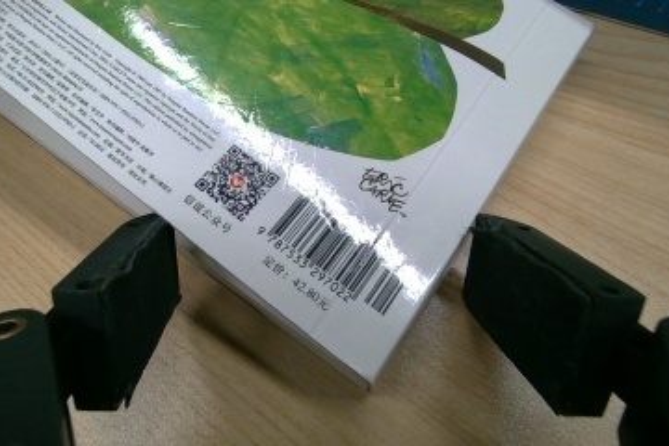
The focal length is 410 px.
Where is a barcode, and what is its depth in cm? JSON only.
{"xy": [305, 227], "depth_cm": 9.6}
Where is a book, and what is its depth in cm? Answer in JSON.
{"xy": [311, 125], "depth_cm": 10.5}
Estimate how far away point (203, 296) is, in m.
0.11
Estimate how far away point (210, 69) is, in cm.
11.2
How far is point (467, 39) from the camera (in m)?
0.12
